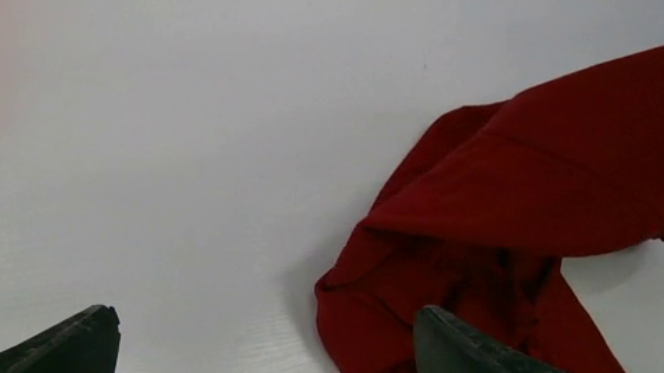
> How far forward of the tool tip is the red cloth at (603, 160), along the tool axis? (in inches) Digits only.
6.5
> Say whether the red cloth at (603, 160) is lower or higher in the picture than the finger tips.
higher
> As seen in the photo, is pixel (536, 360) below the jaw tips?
yes
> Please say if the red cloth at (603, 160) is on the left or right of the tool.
right
